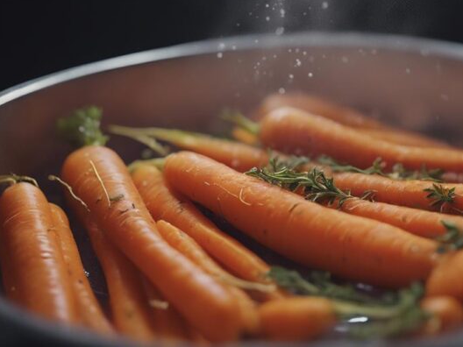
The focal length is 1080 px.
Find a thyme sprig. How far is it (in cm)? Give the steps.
Location: (359, 303)
Edge pixels: (268, 275), (426, 319)
Apparent size = √((426 - 268)² + (319 - 275)²) = 164 px
Actual size ≈ 6.5 cm
Distance = focal length · actual size / apparent size = 1080 · 6.5 / 164 = 42.8 cm
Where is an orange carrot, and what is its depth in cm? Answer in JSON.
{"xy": [412, 158], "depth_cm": 55.6}
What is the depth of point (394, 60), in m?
0.626
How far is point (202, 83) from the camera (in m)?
0.623
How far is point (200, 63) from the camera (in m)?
0.621
